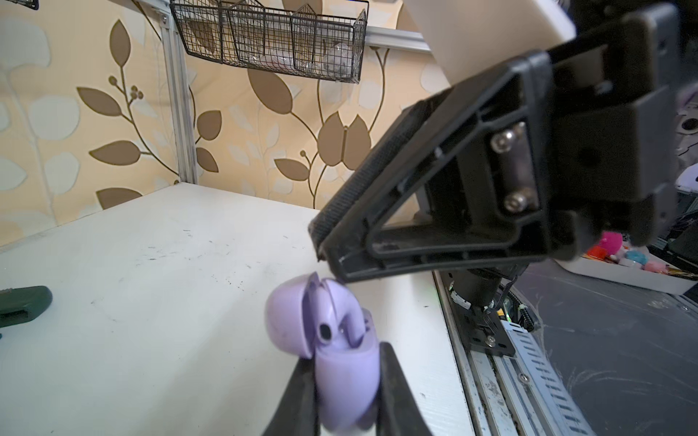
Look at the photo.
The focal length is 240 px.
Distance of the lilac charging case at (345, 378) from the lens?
2.7in

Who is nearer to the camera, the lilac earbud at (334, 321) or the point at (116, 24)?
The lilac earbud at (334, 321)

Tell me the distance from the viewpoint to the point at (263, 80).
25.5in

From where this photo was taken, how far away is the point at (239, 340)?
11.8in

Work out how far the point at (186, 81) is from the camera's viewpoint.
26.5in

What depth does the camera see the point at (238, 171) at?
29.6in

